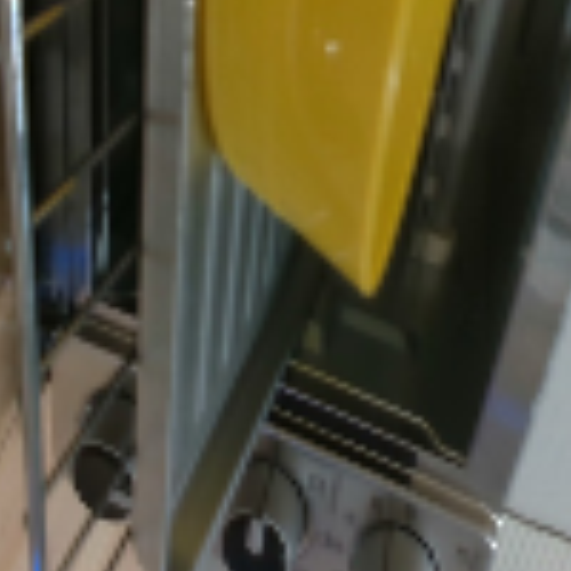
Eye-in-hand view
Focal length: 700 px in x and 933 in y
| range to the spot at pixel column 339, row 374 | 12.3 in |
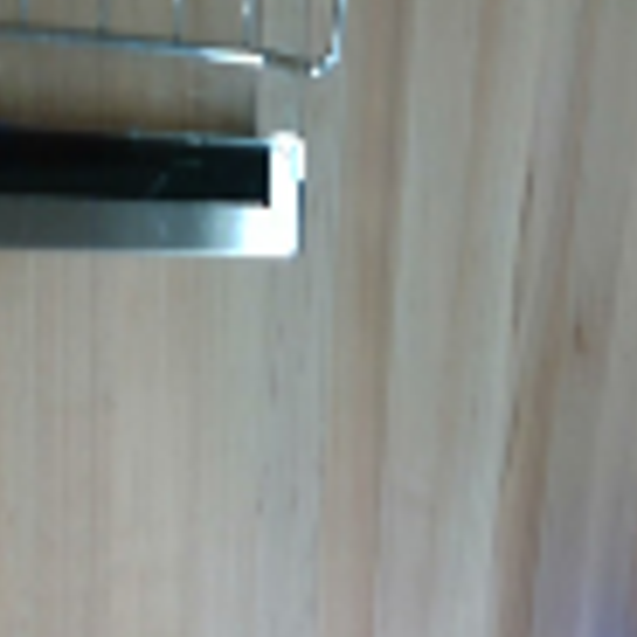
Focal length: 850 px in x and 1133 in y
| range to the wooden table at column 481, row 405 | 16.6 in |
